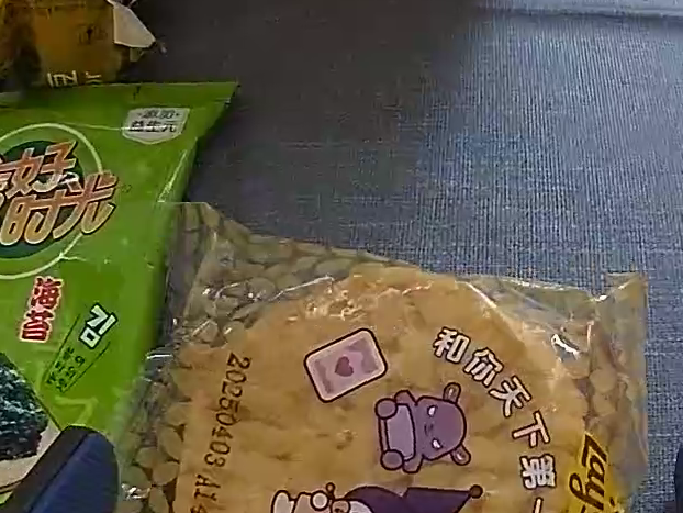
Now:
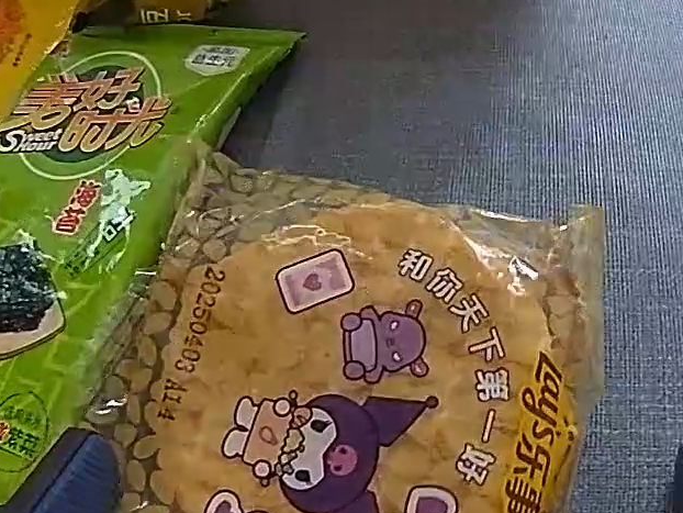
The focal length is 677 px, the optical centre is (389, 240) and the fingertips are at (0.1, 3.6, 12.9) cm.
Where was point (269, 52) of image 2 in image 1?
[211, 110]
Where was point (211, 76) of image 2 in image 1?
[154, 144]
